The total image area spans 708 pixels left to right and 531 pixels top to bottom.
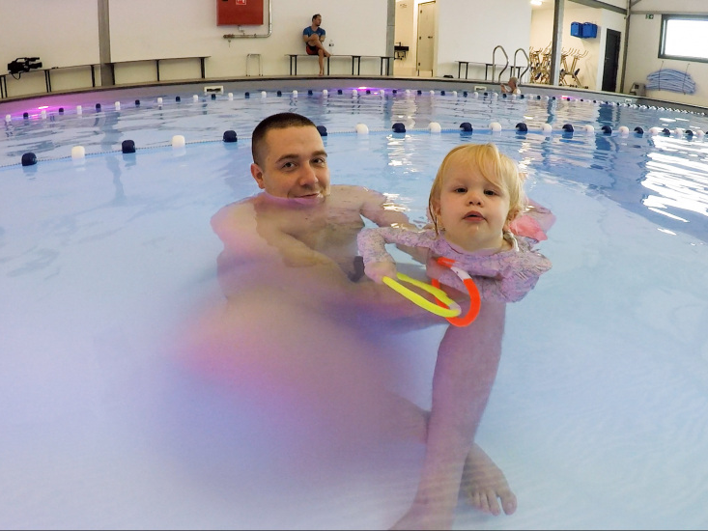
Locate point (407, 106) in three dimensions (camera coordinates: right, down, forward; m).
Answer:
(0.98, -2.92, 12.00)

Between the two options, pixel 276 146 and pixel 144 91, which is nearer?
pixel 276 146

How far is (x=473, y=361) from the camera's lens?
1.79m

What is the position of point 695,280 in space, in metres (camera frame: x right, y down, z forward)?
(1.69, 0.07, 3.21)

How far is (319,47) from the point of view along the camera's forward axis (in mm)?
16758

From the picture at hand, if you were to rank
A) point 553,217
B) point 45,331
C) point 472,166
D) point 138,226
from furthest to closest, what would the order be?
point 138,226 → point 553,217 → point 45,331 → point 472,166

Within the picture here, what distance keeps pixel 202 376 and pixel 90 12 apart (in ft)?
46.0

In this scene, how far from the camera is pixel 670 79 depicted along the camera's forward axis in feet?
69.8

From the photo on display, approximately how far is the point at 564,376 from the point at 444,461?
86 cm

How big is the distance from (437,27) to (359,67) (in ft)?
9.15

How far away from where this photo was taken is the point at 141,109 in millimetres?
11523

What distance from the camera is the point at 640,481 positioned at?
1.67 metres

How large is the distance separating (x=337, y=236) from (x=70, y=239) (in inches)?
71.1

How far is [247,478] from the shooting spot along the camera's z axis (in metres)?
1.63

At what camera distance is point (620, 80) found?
78.8ft

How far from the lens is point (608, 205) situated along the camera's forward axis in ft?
15.2

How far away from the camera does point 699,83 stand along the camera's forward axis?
20085mm

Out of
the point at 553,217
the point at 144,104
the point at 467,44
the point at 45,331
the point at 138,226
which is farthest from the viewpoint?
the point at 467,44

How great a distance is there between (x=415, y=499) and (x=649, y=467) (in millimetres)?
689

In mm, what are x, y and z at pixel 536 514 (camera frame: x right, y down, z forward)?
(431, 587, 1536)

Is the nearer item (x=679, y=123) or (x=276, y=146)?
(x=276, y=146)

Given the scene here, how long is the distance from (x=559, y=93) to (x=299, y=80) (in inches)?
292

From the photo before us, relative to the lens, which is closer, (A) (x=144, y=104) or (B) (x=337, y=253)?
(B) (x=337, y=253)
